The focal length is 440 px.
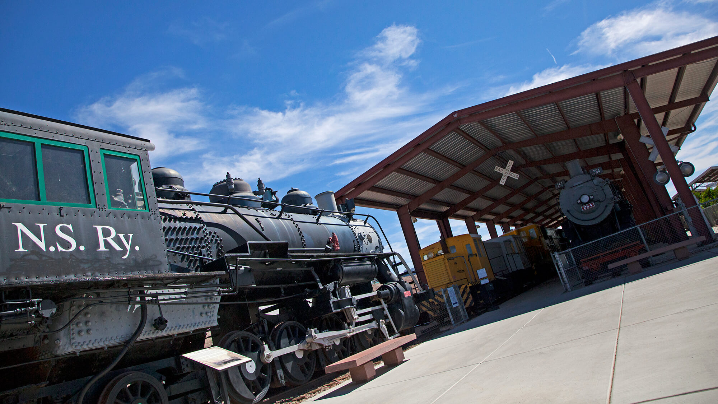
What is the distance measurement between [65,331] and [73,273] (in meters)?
0.61

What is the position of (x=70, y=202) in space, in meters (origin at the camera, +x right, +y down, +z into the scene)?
(-3.06, 0.00, 4.64)

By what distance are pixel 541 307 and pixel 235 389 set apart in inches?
316

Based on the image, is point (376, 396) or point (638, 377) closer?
point (638, 377)

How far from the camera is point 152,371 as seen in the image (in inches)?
220

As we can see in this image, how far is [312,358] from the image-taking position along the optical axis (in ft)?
27.1

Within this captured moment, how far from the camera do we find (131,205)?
5227mm

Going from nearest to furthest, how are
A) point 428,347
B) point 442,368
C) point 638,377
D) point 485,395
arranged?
point 638,377 → point 485,395 → point 442,368 → point 428,347

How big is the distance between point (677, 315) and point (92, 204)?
690 centimetres

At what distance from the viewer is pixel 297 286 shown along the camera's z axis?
28.7ft

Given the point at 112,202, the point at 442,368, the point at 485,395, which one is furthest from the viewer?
the point at 442,368

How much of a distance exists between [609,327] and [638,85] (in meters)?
12.5

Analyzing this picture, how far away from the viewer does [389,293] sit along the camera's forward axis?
10.3 metres

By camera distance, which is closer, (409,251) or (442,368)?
(442,368)

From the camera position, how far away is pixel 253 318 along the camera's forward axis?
7.68 meters

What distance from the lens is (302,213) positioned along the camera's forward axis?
1000cm

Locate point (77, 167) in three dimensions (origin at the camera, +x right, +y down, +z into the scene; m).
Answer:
(-3.14, -0.38, 4.88)

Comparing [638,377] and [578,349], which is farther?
[578,349]

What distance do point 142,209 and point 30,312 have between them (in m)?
1.68

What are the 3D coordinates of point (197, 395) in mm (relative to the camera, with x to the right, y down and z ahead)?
(-2187, 2628, 5949)

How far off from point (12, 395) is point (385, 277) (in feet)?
25.8

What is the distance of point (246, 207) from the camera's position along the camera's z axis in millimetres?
8398

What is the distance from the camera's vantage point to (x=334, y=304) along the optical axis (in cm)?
833
